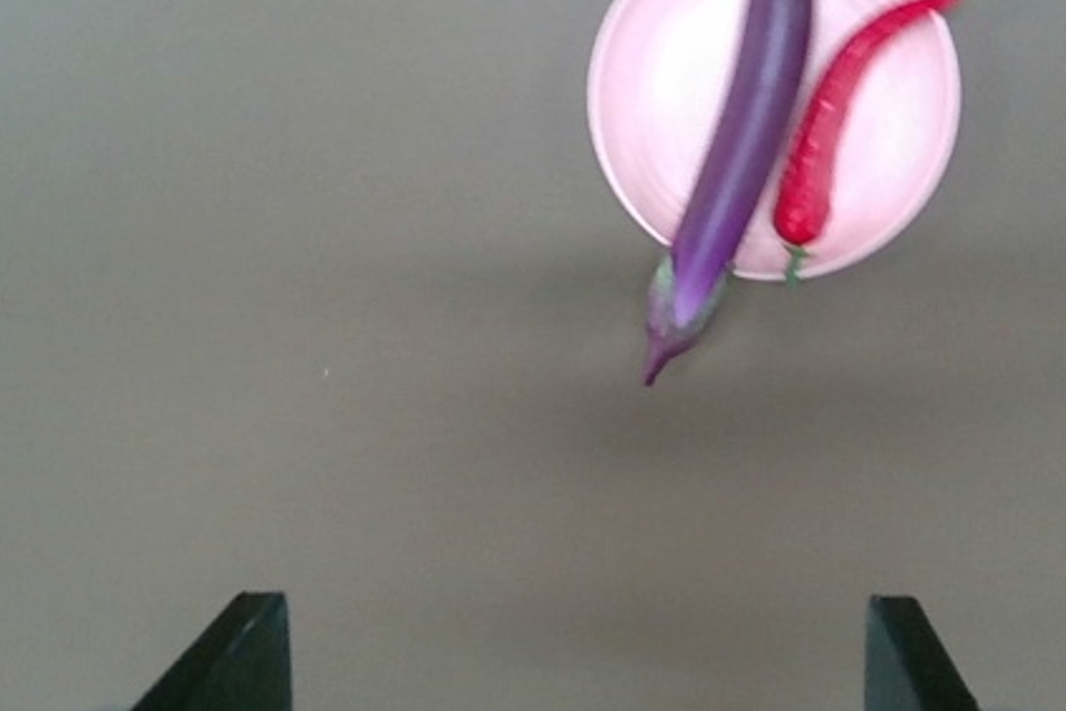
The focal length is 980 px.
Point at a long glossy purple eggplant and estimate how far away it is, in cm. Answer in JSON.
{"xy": [754, 122], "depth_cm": 51.3}
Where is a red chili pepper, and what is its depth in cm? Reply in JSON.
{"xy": [812, 167], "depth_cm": 53.1}
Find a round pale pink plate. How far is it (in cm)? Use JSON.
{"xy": [671, 28], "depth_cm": 54.1}
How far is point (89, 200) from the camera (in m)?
0.602
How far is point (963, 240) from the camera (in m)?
0.556
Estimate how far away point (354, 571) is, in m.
0.634
